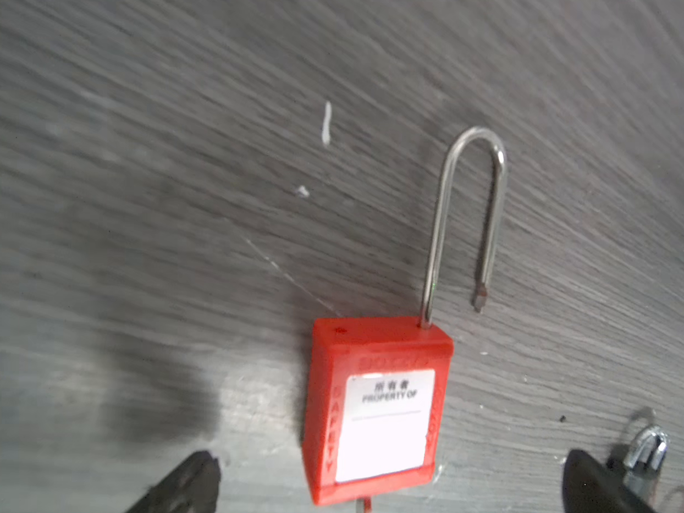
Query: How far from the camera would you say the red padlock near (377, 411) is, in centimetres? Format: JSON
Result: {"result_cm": 10}
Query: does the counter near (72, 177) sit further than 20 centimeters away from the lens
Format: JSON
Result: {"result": false}
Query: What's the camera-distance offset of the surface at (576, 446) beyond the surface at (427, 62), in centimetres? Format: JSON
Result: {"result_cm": 6}
